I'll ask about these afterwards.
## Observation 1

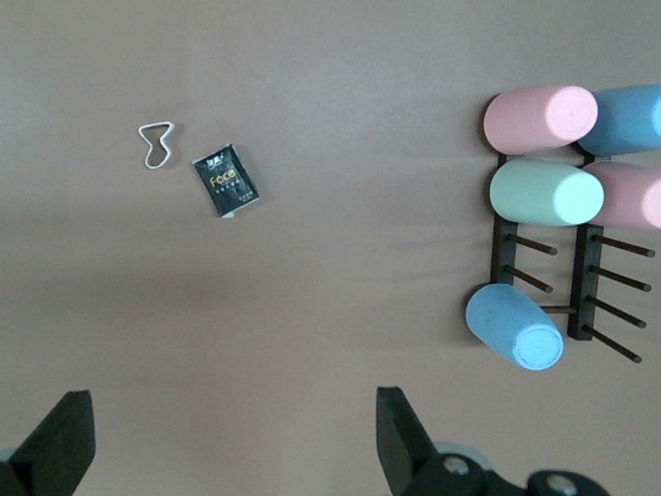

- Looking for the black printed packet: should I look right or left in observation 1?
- left
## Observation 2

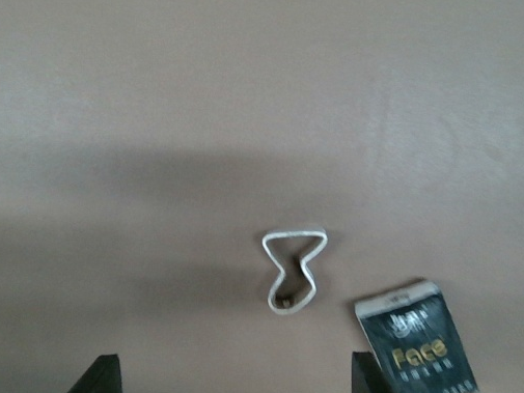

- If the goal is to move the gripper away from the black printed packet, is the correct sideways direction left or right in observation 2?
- left
